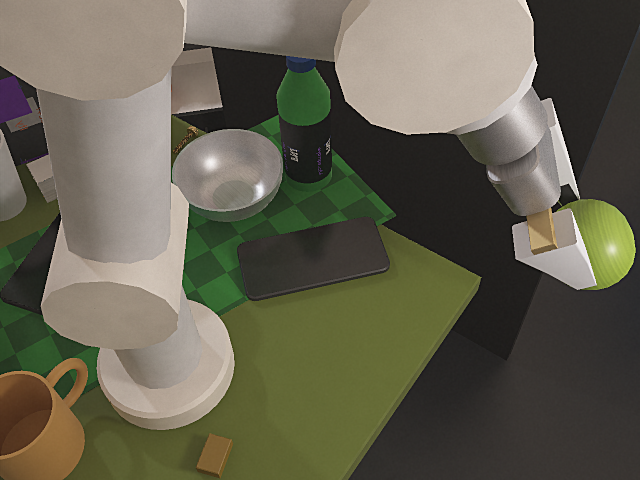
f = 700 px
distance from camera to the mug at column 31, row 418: 26.1 in
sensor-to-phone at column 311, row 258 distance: 29.8 in
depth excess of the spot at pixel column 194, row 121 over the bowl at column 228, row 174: 30.7 in
